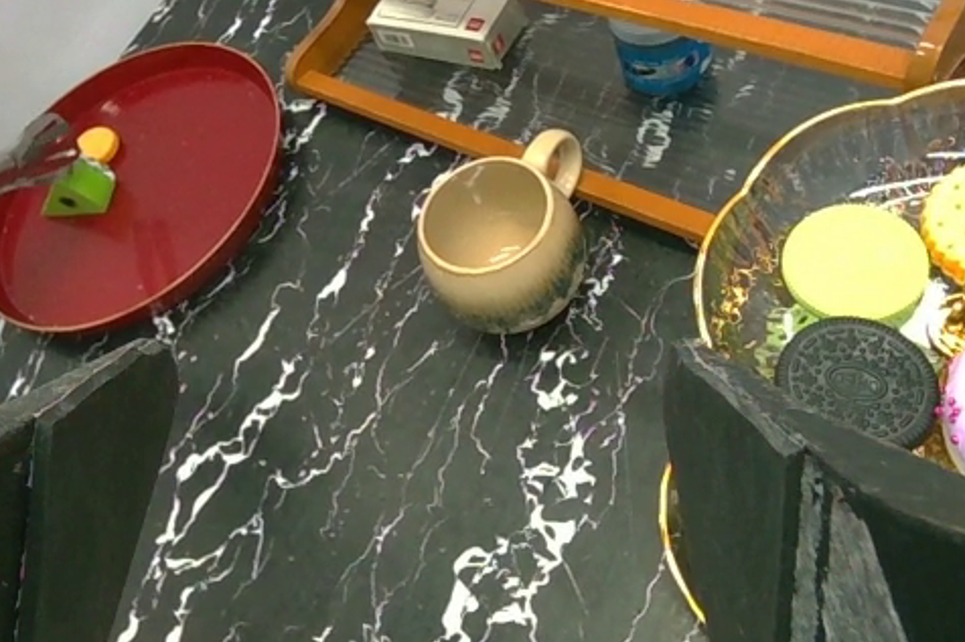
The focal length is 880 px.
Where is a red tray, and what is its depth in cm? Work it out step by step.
Location: (82, 272)
Opposite edges: (37, 331), (236, 52)
Apparent size = √((236 - 37)² + (331 - 52)²) = 343 px
True size ≈ 29.6 cm
Depth = focal length × true size / apparent size = 880 × 29.6 / 343 = 75.9 cm
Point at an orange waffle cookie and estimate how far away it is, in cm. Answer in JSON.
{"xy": [959, 207], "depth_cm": 27.5}
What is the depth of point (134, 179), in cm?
77.7
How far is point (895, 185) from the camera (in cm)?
29.1
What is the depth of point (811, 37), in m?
0.427
